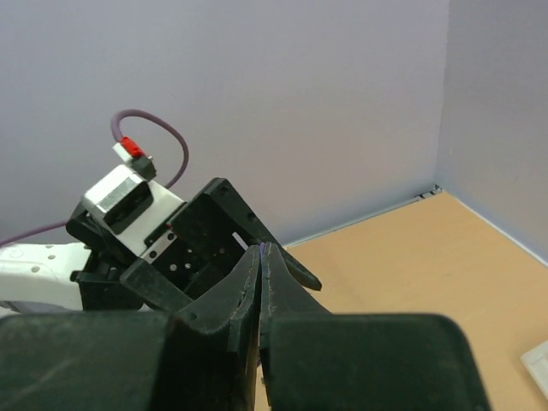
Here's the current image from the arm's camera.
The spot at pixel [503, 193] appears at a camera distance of sixty-seven centimetres.
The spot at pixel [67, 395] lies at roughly three centimetres from the camera.
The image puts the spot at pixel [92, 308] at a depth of thirty-five centimetres.
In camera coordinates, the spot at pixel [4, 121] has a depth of fifty-five centimetres.
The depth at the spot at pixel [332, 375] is three centimetres.
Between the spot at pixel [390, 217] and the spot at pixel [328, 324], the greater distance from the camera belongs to the spot at pixel [390, 217].
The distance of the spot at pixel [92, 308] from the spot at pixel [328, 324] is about thirty-eight centimetres.
